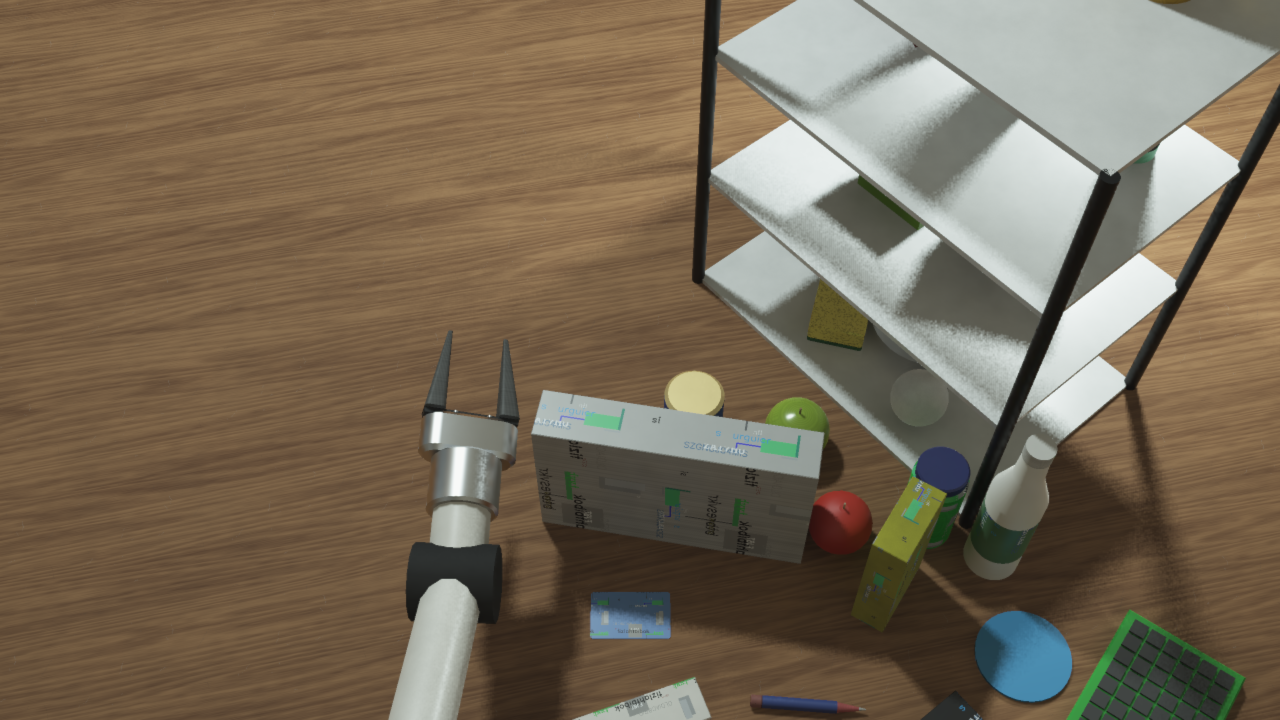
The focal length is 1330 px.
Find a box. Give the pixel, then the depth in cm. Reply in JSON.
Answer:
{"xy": [897, 553], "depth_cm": 129.5}

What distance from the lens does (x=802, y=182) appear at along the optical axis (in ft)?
5.043

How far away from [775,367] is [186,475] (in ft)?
2.313

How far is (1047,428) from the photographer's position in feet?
5.133

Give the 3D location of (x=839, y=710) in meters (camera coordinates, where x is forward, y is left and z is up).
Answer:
(1.366, -0.205, -0.359)

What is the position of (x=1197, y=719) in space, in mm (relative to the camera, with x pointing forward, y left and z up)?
(1352, -566, -365)

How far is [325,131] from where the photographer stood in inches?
73.03

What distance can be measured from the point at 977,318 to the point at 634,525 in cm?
43.4

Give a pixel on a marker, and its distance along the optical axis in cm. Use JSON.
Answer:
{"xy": [801, 704], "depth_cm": 136.6}

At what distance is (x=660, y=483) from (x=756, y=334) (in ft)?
1.105

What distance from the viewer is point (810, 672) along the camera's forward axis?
139.9cm

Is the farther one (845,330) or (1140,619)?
(845,330)

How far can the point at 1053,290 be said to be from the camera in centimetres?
115.4

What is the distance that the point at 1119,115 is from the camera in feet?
3.526

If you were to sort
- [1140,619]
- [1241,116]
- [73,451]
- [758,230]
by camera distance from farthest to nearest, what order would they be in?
1. [1241,116]
2. [758,230]
3. [73,451]
4. [1140,619]

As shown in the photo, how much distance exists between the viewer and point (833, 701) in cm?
136.9

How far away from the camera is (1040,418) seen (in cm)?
157.2

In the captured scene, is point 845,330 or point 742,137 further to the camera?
point 742,137

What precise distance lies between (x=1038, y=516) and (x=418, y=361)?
747mm
